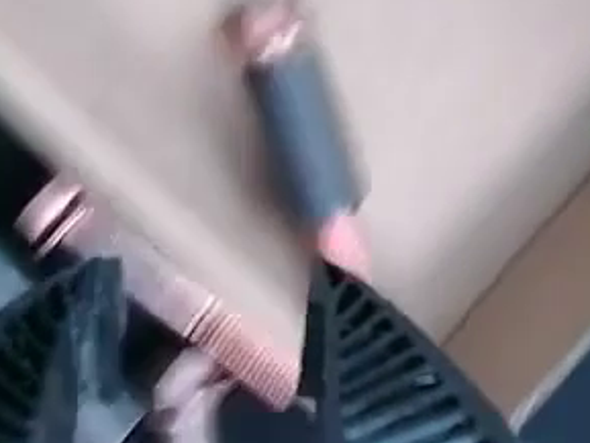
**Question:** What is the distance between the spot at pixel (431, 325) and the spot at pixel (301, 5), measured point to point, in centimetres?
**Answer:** Close to 8.4 centimetres.

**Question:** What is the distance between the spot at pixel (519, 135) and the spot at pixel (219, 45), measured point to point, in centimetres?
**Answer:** Close to 7.6 centimetres.

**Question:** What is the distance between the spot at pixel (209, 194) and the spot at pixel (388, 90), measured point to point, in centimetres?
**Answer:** Close to 4.9 centimetres.

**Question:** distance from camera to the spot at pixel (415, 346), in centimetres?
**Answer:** I'd estimate 11.2 centimetres.

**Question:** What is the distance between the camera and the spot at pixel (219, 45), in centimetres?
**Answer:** About 20.6 centimetres.

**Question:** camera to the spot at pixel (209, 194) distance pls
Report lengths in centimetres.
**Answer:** The spot at pixel (209, 194) sits about 21.1 centimetres away.

